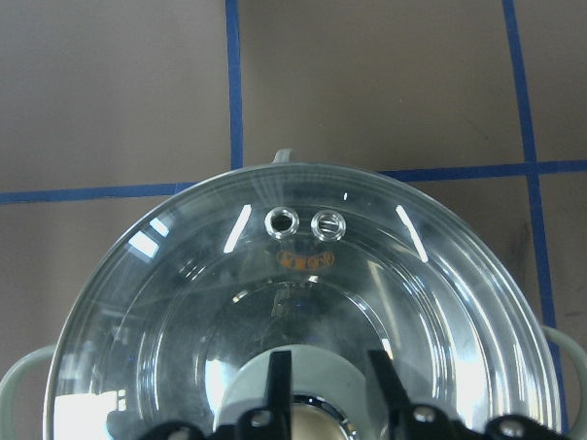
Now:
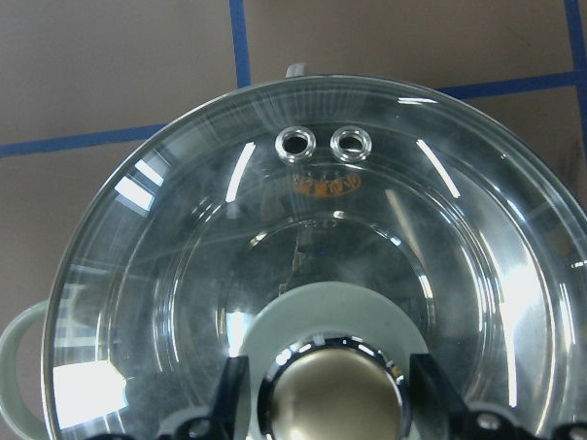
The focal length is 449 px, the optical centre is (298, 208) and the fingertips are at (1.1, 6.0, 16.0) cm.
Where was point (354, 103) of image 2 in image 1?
[334, 191]
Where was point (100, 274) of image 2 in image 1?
[105, 315]
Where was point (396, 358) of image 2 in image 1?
[352, 417]
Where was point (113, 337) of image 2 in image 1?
[106, 373]
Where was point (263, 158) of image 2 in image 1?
[254, 232]
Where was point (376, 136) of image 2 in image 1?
[350, 220]
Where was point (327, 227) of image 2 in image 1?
[303, 288]
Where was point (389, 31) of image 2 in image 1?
[367, 118]
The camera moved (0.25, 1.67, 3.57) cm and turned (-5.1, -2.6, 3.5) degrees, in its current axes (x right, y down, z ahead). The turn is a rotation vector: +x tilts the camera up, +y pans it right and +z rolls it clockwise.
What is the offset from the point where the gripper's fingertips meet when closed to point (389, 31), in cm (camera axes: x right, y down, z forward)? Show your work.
In image 1: (367, 118)
Lens distortion: small
With the camera's turn undone = (367, 118) rotated by (5.1, 2.6, -3.5) degrees = (383, 70)
Disparity in y = 70 − 31 = 39 px
Pixels from centre = 70 − 208 = -138 px
Depth = (focal length × move down − pixels from centre × move ahead) / disparity = (449 × 1.67 − (-138) × 3.57) / 39 = (749.83 − (-492.66)) / 39 = 1242.49 / 39 = 31.9 cm
Right of the camera = (x − centre x) × depth / focal length = (389 − 298) × 31.9 / 449 = 6.5 cm
Down from the camera = (y − centre y) × depth / focal length = (31 − 208) × 31.9 / 449 = -12.6 cm
From the fingertips = (right, down, depth) − fingertips = (6.5, -12.6, 31.9) − (1.1, 6.0, 16.0) = (5.4, -18.6, 15.9) cm
Is that point where the fingertips would close? no
